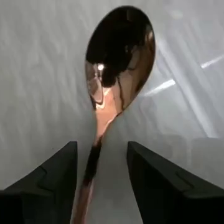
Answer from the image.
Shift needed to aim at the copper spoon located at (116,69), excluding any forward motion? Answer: 0.005 m right, then 0.041 m up.
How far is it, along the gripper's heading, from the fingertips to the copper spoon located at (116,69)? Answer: Roughly 0.006 m.
